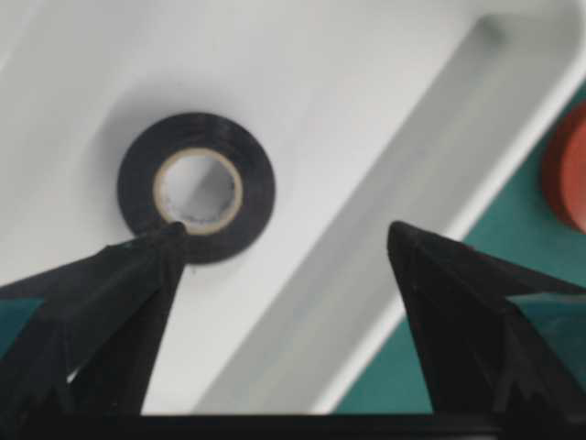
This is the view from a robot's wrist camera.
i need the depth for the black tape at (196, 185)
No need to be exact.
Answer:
~26 cm.
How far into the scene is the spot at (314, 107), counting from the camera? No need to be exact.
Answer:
~27 cm.
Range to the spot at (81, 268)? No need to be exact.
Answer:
~12 cm.
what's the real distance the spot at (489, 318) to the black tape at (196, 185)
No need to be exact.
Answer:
~18 cm.
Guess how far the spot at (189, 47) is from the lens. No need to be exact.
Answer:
~25 cm.
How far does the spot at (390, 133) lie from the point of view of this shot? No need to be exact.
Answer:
~27 cm.
